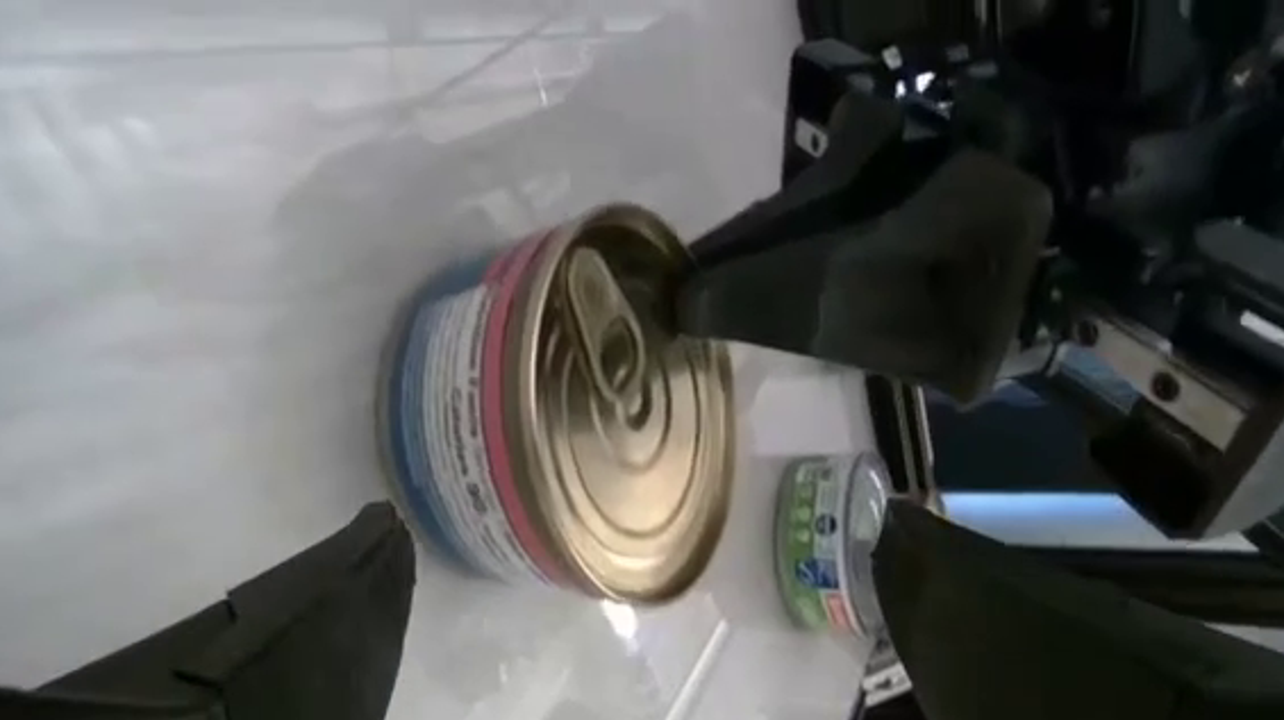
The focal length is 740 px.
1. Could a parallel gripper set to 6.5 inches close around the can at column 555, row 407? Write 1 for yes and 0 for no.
1
